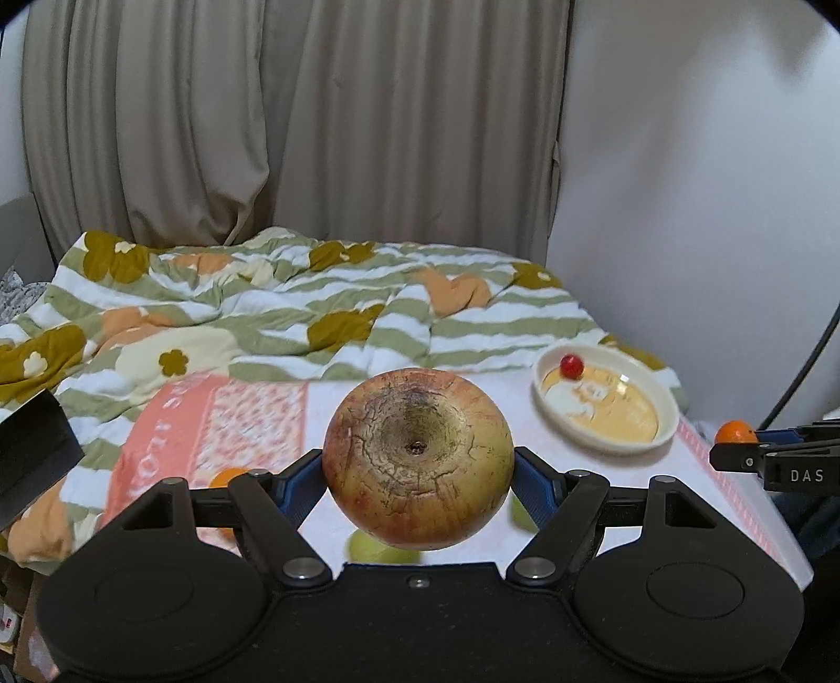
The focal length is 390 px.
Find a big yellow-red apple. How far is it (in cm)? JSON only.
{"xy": [417, 458], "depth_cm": 12.1}
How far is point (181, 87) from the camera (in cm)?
89.2
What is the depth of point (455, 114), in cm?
124.6
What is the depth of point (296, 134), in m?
1.16
